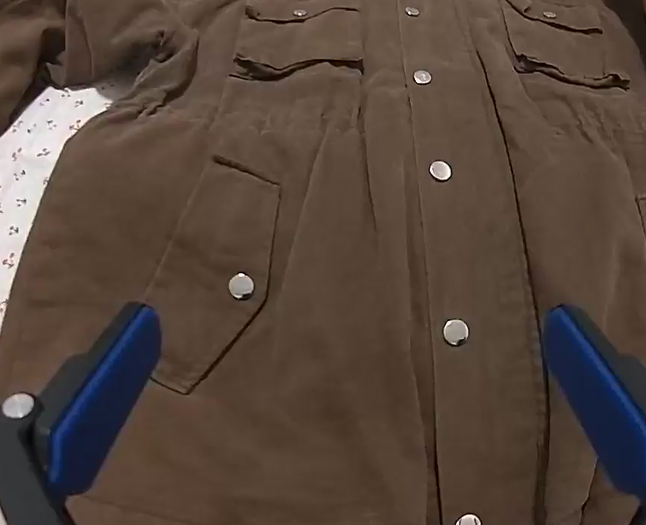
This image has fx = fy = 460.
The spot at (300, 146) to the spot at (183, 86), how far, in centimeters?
It comes to 13.5 centimeters.

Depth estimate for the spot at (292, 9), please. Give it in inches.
16.8 inches from the camera.

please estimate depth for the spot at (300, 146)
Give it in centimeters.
About 32.7 centimeters.

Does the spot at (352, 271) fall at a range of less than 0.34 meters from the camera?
Yes.

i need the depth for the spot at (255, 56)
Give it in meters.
About 0.384 meters.

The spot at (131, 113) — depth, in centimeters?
Its depth is about 34.8 centimeters.

